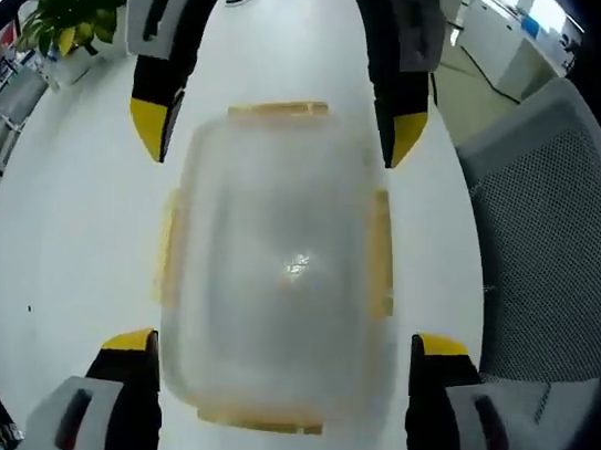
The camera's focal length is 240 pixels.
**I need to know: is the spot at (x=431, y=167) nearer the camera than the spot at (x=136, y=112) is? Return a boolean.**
False

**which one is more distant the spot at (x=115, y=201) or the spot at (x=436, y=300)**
spot at (x=115, y=201)

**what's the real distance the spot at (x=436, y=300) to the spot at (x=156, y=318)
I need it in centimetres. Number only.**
23.6

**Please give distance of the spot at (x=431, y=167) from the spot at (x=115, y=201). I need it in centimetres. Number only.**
32.9

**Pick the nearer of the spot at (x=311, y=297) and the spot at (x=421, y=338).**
spot at (x=421, y=338)

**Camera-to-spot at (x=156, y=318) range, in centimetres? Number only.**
16.2

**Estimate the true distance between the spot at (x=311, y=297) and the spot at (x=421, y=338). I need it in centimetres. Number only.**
9.1

